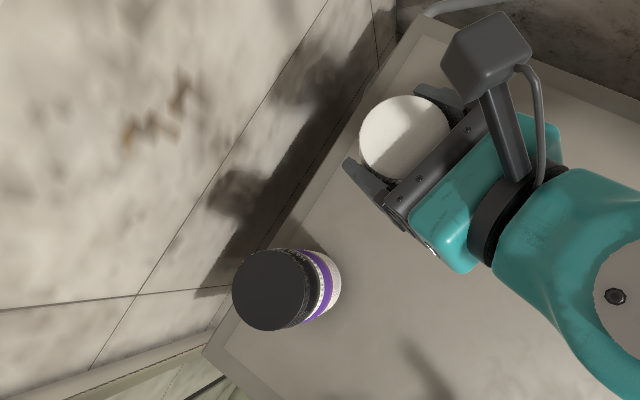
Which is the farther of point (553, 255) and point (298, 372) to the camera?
point (298, 372)

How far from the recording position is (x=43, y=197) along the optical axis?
0.996ft

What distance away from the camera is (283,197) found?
754mm

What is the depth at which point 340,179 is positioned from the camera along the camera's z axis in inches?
19.85

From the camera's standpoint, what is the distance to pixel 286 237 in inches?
20.04

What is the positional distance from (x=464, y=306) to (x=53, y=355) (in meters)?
0.496

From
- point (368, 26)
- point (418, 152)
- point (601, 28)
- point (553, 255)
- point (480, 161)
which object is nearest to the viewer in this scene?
point (553, 255)

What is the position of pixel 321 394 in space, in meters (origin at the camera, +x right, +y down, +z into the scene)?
(0.002, 0.253, 0.458)

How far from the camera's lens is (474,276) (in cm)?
44.3

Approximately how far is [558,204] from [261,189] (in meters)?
0.531

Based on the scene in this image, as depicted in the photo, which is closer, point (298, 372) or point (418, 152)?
point (418, 152)

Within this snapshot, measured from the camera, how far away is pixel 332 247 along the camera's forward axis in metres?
0.489

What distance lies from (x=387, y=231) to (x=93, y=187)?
34.3cm

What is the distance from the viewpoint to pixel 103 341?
48.3 centimetres

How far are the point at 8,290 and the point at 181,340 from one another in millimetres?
413

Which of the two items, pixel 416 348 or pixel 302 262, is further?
pixel 416 348

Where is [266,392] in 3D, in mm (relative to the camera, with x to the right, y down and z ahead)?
(-72, 260, 477)

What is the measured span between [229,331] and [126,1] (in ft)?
1.351

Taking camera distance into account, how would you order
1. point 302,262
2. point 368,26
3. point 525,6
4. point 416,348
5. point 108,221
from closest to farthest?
point 302,262 → point 108,221 → point 416,348 → point 525,6 → point 368,26

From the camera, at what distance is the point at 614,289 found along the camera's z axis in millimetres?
136

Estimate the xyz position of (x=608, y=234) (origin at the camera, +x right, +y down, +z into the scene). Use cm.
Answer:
(11.8, 1.4, 14.4)

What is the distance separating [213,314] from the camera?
76.9 centimetres

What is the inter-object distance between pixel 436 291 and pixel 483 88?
1.159 ft
